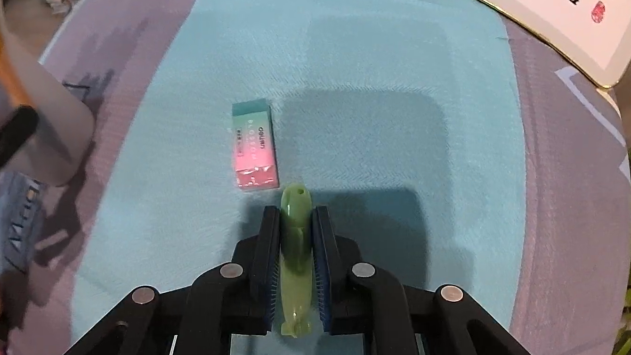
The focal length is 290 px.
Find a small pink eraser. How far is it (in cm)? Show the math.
Location: (251, 118)
Opposite edges: (234, 148), (272, 143)
Apparent span = √((272 − 234)² + (148 − 143)²) = 38 px
Physical span ≈ 2.0 cm
Distance from the camera = focal length × physical span / apparent span = 290 × 2.0 / 38 = 15.3 cm
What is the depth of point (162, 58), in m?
0.187
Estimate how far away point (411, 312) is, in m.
0.066
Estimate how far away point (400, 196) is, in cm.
13.9
